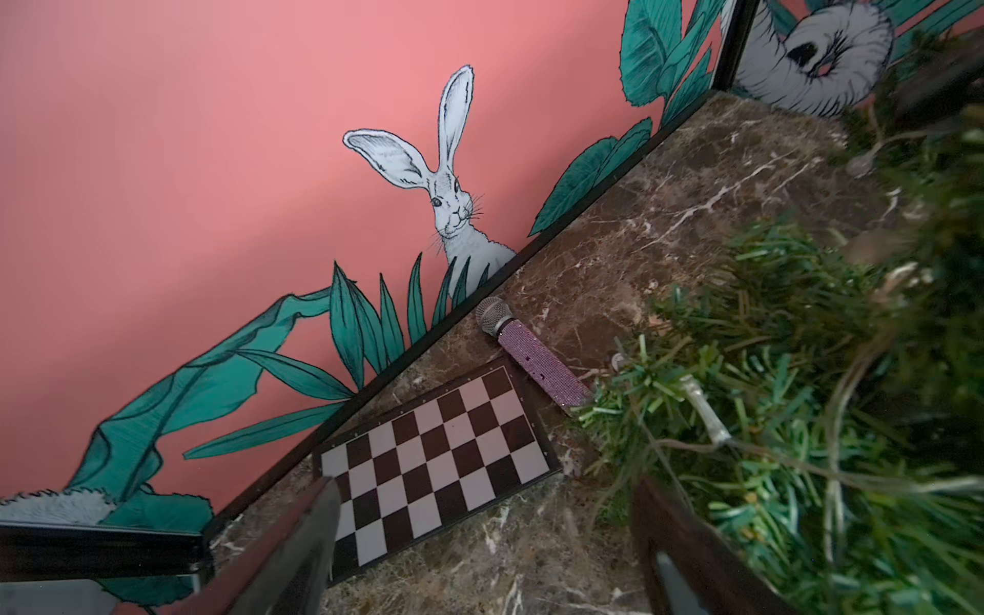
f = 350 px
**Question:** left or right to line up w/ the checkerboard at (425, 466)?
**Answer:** Left.

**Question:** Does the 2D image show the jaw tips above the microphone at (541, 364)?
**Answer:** No.

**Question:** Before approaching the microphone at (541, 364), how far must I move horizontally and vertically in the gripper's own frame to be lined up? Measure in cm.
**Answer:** Right: 7.3 cm, then down: 17.5 cm.

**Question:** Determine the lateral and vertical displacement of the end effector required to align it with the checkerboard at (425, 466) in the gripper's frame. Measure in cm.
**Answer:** Left: 6.8 cm, then down: 25.9 cm.

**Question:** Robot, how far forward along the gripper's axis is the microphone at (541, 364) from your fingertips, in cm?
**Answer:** 28.8 cm.

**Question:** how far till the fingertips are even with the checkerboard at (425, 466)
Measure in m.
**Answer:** 0.215 m.

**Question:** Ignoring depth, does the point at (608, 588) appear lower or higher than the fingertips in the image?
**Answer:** Lower.

